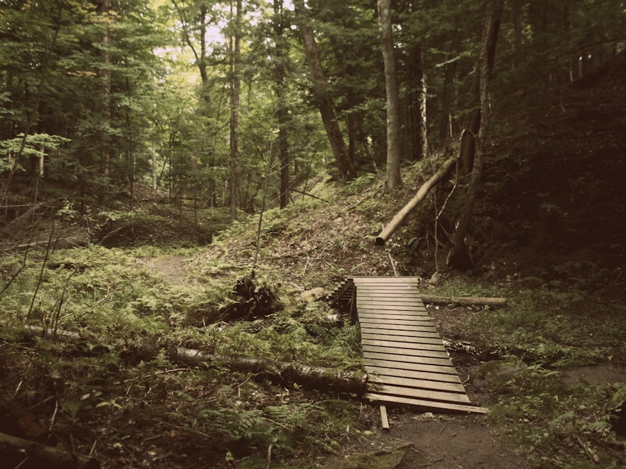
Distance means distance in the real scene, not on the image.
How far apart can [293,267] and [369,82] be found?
9.93 metres

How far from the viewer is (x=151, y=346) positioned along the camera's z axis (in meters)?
5.58

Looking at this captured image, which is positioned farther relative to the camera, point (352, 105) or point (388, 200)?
point (352, 105)

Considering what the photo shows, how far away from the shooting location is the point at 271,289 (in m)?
9.68

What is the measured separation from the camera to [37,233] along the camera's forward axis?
257 inches

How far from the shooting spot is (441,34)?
14.7 meters

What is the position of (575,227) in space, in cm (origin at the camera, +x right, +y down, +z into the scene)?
(773, -21, 1017)

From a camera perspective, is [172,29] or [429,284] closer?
[429,284]

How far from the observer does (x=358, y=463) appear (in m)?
4.08

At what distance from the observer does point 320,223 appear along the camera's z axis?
15.0m

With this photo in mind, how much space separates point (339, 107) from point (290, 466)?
18.0 metres

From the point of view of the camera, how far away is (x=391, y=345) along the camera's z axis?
23.4 ft

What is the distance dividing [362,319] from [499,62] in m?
13.1

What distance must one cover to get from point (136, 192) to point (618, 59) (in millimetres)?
26268

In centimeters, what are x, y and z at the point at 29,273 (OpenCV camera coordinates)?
(-808, 112, 984)

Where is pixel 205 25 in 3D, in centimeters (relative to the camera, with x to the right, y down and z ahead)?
(-744, -1453, 2401)

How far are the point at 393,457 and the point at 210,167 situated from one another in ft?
65.4

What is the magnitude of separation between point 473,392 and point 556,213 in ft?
23.7

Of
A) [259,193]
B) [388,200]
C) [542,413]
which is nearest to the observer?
[542,413]

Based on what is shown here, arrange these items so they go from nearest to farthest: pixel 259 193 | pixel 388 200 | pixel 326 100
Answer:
pixel 388 200, pixel 326 100, pixel 259 193

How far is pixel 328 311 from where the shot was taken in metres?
9.80

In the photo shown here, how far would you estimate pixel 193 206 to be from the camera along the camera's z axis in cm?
2493

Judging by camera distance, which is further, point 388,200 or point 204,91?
point 204,91
